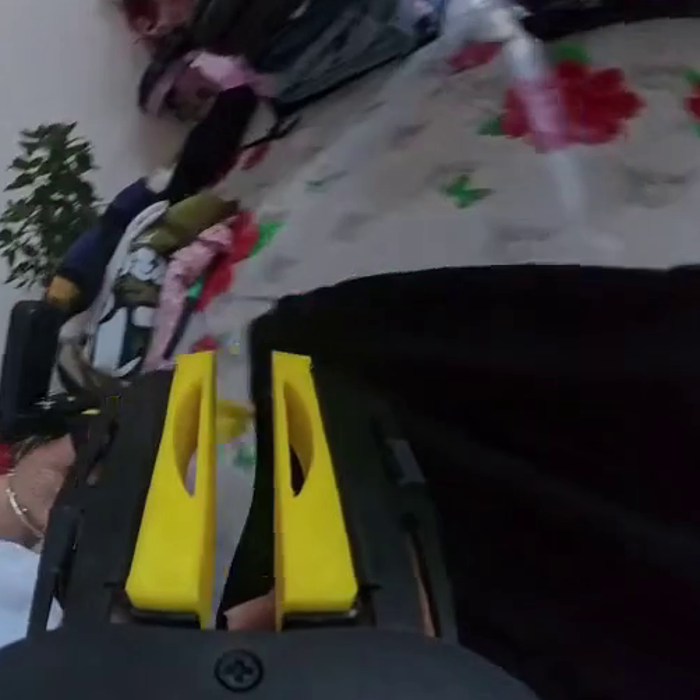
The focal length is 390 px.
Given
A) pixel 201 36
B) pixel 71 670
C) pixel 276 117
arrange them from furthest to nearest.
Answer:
pixel 276 117 > pixel 201 36 > pixel 71 670

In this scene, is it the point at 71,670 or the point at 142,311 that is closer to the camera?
the point at 71,670

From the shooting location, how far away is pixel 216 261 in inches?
27.94

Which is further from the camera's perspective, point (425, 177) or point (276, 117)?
point (276, 117)

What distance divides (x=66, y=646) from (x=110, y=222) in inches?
30.31

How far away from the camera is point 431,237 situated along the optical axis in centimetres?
41.0

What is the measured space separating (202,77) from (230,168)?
1.278 feet

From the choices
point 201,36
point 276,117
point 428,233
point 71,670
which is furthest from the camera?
point 276,117

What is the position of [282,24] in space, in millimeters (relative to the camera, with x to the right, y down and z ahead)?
(-73, -576, 559)

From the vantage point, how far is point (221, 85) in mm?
979

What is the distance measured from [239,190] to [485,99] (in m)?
0.57

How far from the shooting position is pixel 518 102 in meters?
0.40

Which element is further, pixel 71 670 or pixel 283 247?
pixel 283 247

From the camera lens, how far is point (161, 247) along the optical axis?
0.66 metres

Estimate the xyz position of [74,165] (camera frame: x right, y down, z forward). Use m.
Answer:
(-0.716, -0.532, 0.826)

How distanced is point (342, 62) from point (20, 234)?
3.236ft

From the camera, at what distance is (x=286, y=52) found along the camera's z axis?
0.62m

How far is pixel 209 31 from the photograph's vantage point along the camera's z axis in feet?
1.80

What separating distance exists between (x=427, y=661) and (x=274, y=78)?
0.91 meters

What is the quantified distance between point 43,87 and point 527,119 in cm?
155.8

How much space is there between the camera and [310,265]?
52.7cm

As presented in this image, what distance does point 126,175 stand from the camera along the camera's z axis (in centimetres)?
125.8

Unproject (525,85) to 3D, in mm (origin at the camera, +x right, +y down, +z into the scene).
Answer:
(232, -307, 405)
